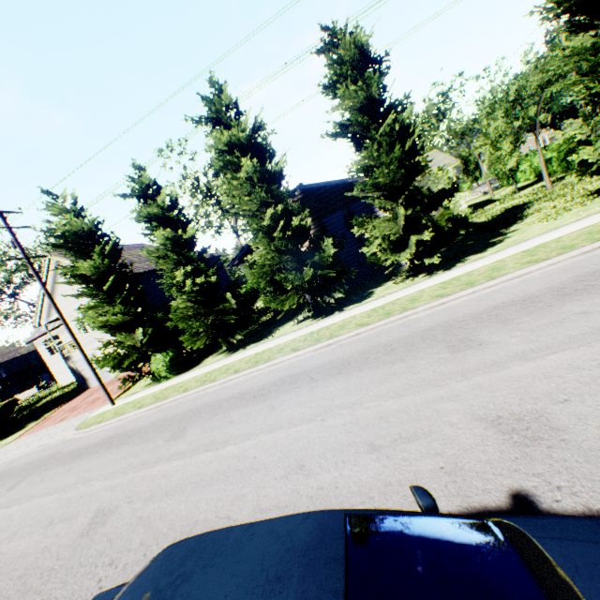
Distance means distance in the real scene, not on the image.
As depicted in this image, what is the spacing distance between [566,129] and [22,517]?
72.4 feet

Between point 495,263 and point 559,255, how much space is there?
74.9 inches

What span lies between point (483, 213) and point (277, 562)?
27192 millimetres

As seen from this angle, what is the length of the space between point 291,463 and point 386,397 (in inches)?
84.6

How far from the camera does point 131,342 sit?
16.3m

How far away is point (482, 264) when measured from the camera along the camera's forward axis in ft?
35.2

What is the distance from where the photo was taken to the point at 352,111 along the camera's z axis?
38.8ft

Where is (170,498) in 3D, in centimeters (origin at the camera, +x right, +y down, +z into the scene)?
(-253, 386, 584)

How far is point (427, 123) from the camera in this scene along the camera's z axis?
6388cm

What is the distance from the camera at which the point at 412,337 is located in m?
7.89

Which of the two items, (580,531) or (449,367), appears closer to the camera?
(580,531)

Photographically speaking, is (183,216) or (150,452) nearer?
(150,452)

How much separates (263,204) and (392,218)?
18.8 ft

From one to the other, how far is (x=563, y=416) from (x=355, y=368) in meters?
4.31

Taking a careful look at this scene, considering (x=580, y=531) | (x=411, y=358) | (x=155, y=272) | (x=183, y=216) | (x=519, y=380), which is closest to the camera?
(x=580, y=531)

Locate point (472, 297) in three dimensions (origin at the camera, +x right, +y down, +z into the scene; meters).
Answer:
(4.95, -0.07, 8.59)

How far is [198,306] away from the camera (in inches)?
609

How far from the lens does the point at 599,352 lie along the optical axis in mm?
4422

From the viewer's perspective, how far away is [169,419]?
34.2 feet

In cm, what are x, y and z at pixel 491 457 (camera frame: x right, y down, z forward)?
(232, 190, 362)

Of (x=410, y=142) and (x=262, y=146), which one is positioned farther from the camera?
(x=262, y=146)

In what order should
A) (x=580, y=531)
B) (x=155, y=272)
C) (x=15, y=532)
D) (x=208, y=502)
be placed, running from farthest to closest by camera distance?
(x=155, y=272) → (x=15, y=532) → (x=208, y=502) → (x=580, y=531)

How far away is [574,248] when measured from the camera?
831cm
